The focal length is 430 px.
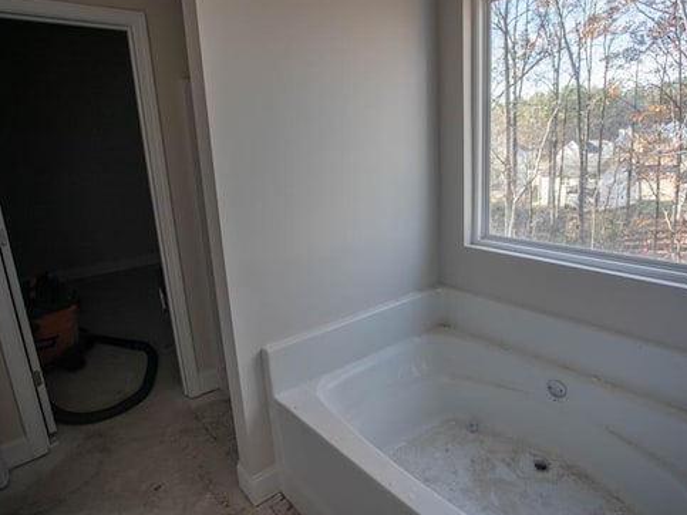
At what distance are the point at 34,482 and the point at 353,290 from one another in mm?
1702

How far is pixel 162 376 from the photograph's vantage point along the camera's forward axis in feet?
9.65

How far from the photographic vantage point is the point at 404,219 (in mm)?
2191

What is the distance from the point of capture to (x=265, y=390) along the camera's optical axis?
6.04ft

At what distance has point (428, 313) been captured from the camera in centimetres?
234

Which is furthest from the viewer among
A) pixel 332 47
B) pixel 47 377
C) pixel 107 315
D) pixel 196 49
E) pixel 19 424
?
pixel 107 315

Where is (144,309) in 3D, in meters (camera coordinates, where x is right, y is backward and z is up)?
(-1.84, -4.14, -0.48)

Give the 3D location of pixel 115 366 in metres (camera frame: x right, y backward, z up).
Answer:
(-1.55, -3.08, -0.74)

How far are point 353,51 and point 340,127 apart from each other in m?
0.33

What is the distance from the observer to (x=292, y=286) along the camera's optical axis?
185 centimetres

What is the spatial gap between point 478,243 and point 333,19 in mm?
1290

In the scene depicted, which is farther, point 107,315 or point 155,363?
point 107,315

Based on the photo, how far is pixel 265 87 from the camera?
164 centimetres

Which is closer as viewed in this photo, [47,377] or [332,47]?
[332,47]

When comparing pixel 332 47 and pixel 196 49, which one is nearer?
pixel 196 49

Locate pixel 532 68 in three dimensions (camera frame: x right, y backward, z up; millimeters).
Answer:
(895, -1934, 890)

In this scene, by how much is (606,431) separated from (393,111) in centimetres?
167

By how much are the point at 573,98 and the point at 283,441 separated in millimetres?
1935

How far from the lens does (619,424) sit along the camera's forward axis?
1.64 meters

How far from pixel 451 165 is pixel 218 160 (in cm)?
122

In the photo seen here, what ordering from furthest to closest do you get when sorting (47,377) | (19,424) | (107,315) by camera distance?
(107,315) > (47,377) > (19,424)

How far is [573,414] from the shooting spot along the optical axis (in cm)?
178

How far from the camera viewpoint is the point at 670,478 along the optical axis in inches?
56.9
